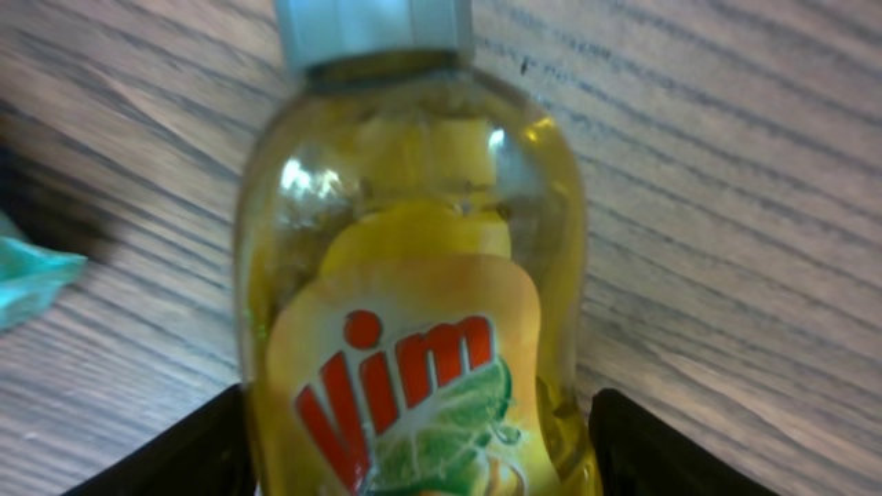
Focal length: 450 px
What direction should the gripper shift laterally to get farther from the teal packet at (x=37, y=269)?

Right

The bottle at (x=411, y=214) stays where it is. Does the teal packet at (x=37, y=269) need to be moved left or right to reach it?

Right

